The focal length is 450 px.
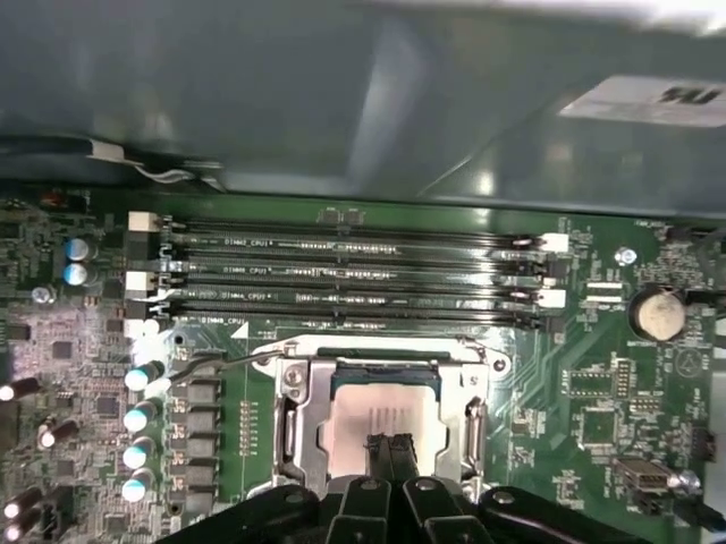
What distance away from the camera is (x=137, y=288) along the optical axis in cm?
15.2

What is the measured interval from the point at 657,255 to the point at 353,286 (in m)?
0.13

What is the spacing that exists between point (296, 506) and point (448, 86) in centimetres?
9.2

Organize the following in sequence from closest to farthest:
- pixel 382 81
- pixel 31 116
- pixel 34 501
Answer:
pixel 382 81, pixel 31 116, pixel 34 501

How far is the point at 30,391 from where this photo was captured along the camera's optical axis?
6.41 inches

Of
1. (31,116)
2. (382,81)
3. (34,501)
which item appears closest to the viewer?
(382,81)

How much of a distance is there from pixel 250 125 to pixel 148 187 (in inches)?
3.44

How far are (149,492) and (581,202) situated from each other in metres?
0.20

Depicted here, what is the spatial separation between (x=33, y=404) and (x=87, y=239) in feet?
0.21

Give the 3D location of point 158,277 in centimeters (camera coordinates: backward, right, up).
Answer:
(-15.6, -7.1, 0.0)

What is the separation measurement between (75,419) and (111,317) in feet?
0.14

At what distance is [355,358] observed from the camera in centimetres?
17.4

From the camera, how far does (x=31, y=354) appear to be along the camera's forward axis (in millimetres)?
166

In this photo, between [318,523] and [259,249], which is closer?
[318,523]

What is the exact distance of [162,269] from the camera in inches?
6.27

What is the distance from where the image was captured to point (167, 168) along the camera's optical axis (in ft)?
0.48

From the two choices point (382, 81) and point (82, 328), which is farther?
point (82, 328)

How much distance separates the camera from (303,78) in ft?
0.24

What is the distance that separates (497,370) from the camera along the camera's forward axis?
0.18 metres

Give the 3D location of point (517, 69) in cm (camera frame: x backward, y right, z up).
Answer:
(-6.4, 2.2, 3.0)

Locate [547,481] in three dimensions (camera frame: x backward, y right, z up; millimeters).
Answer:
(-186, 78, -85)

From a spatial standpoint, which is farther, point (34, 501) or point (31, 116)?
point (34, 501)

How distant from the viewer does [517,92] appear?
0.07m
